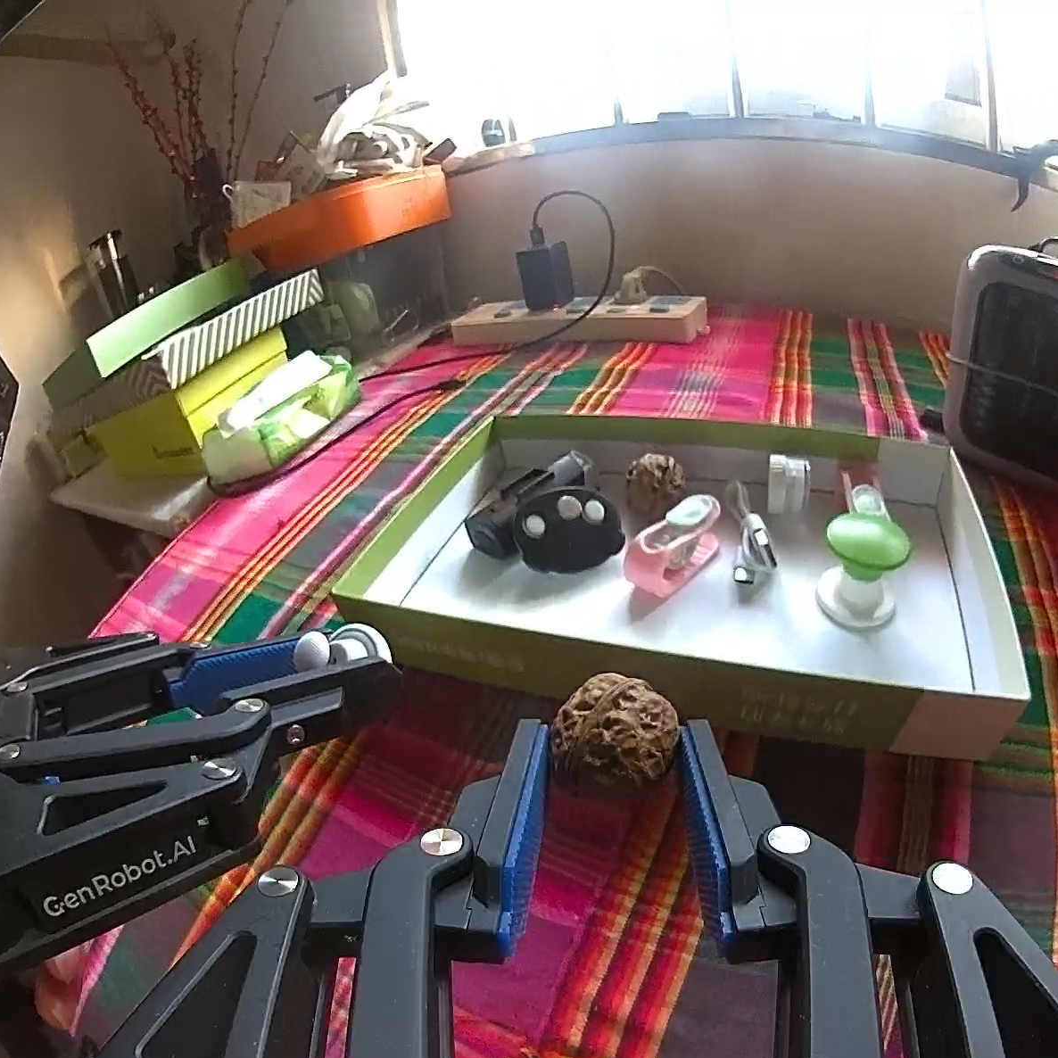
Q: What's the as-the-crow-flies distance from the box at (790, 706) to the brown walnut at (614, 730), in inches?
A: 2.7 in
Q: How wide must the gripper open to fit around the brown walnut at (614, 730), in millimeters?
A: 27 mm
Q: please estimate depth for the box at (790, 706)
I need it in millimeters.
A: 153 mm
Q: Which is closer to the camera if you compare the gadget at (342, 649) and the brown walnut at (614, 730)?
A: the brown walnut
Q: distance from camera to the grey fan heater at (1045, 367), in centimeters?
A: 19.7 cm
